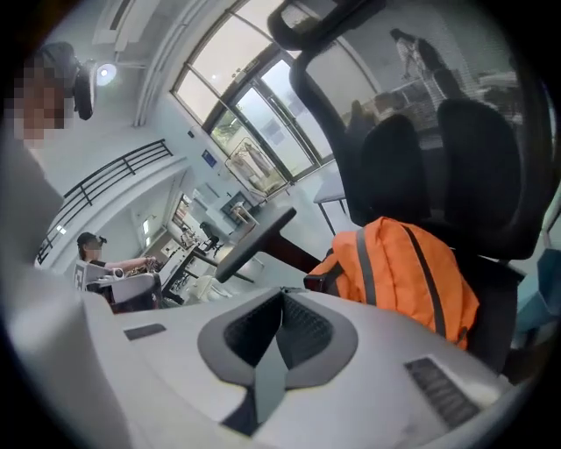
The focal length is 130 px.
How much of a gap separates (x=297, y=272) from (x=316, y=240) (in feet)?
1.257

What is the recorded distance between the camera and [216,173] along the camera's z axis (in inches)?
132.35

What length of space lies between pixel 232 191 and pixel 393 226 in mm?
3896

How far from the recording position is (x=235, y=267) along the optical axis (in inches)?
10.41

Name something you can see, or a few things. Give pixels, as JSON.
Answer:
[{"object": "bag", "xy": [403, 273]}]

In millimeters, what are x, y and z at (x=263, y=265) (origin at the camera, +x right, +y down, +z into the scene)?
(-209, 490, 1541)

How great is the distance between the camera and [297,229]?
1707 mm

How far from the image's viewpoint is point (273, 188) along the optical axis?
3583 mm

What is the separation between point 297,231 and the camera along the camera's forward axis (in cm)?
167.8

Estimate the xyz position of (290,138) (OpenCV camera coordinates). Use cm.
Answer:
(21.5, -191.1, 263.2)

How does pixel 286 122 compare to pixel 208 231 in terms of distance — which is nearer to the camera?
pixel 286 122

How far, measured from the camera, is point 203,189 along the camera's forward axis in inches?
143.66

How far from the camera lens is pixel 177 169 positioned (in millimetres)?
3081

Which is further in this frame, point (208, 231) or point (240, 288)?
point (208, 231)

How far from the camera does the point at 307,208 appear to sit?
1.964m

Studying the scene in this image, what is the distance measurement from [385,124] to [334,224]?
1.195 meters

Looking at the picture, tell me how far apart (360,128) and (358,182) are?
141mm

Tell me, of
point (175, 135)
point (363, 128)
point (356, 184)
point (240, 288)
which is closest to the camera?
point (363, 128)
